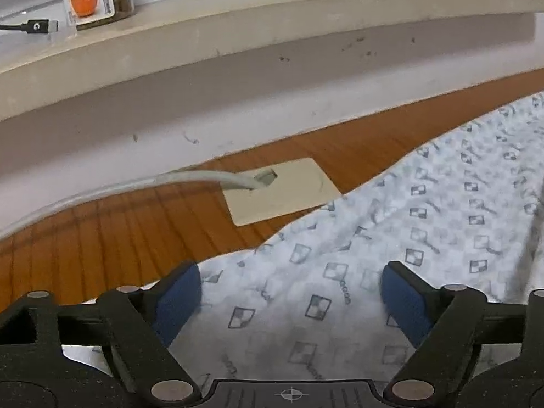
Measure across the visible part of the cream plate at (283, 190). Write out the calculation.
Physical span ~ 6.9 cm
Edges: (226, 203), (329, 177)
Span in the image = sqrt((329 - 226)**2 + (203 - 177)**2) = 106 px
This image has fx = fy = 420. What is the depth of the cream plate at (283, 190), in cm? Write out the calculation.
Depth = focal length * physical span / span in the image = 420 * 6.9 / 106 = 27.3 cm
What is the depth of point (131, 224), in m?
0.239
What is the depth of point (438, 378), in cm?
6.1
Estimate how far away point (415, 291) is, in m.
0.115
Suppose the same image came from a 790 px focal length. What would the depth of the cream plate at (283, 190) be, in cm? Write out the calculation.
Depth = focal length * physical span / span in the image = 790 * 6.9 / 106 = 51.4 cm
